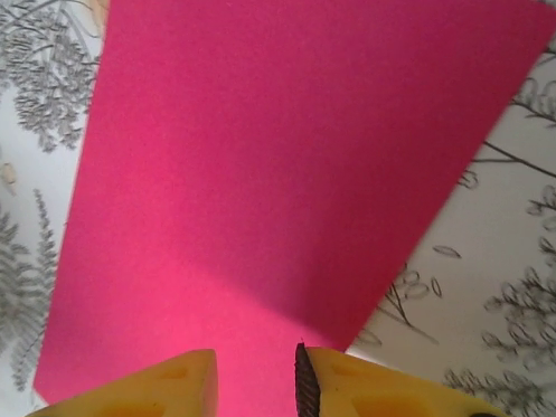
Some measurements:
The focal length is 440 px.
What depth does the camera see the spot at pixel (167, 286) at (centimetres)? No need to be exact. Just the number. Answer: 13
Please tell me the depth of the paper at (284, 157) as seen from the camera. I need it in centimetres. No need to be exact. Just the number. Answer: 10
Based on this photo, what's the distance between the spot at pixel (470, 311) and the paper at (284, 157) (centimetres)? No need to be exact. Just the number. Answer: 5
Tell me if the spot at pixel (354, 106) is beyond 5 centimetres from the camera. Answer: Yep
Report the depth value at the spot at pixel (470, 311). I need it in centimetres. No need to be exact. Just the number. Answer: 9
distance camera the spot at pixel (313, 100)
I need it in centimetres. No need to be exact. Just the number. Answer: 9
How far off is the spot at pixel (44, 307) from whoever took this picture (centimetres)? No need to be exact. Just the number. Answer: 16
